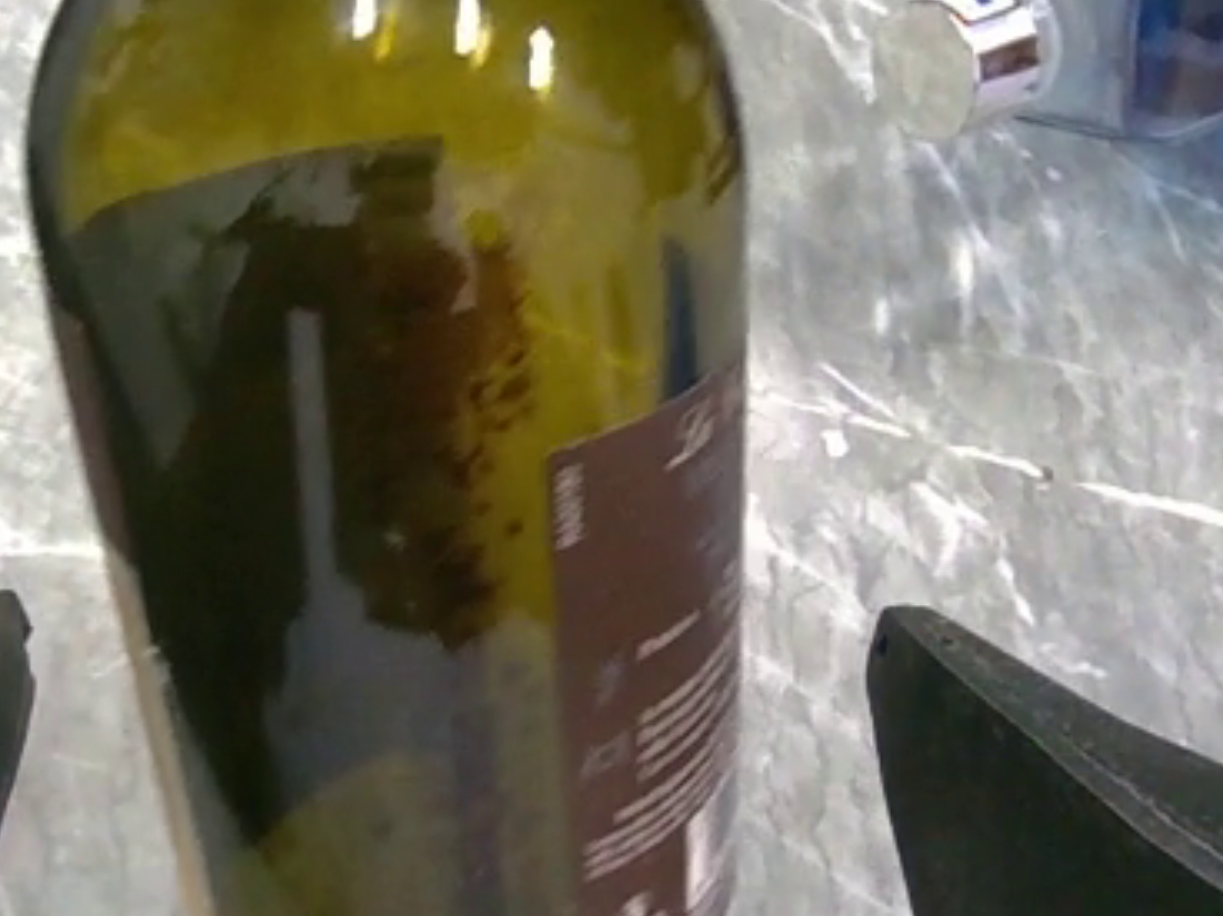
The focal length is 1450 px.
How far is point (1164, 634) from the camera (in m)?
0.390
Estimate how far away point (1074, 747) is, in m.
0.101
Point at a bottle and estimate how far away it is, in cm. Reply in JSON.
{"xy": [384, 141], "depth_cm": 12.0}
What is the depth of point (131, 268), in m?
0.129
